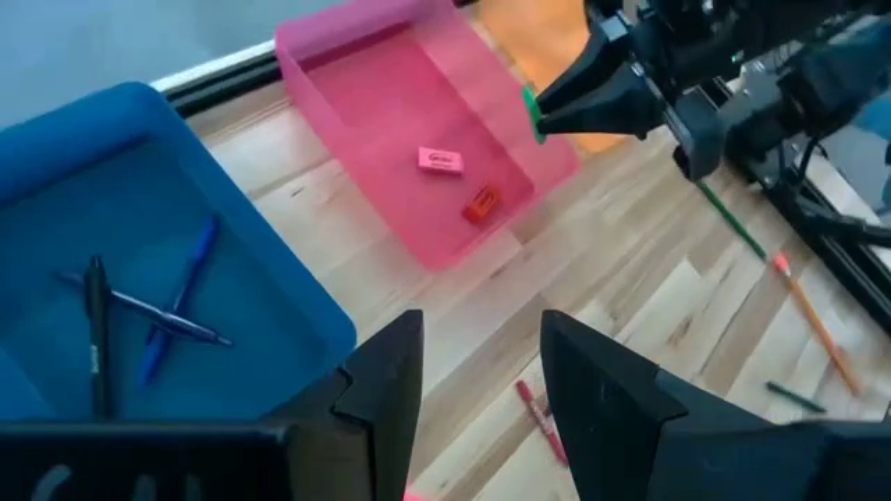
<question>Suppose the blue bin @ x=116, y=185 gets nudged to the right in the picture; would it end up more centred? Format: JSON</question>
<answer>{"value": "yes"}</answer>
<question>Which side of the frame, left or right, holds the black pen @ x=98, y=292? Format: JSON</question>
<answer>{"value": "left"}</answer>
